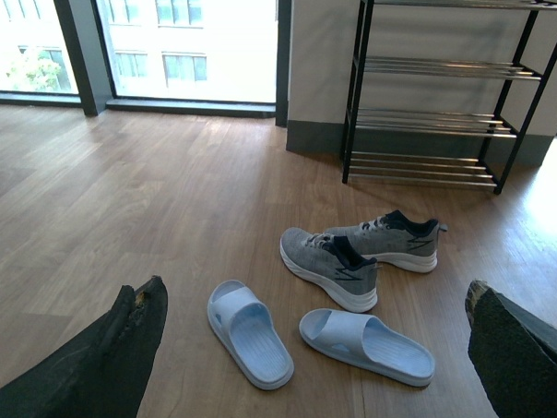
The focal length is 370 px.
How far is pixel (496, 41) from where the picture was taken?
108.9cm
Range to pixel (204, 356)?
64.3cm
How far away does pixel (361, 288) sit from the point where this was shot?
72.7cm
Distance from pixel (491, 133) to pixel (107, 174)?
128.6cm
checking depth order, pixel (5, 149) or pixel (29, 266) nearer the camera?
pixel (29, 266)
